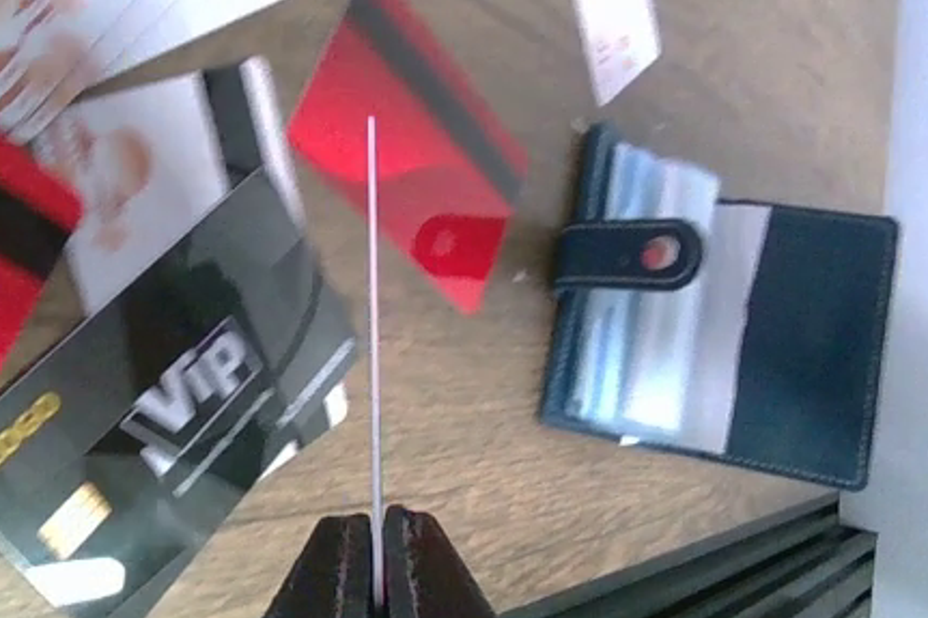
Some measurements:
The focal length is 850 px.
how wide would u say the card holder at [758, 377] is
Approx. 3.8 inches.

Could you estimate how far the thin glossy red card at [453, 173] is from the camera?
Approx. 9.0 inches.

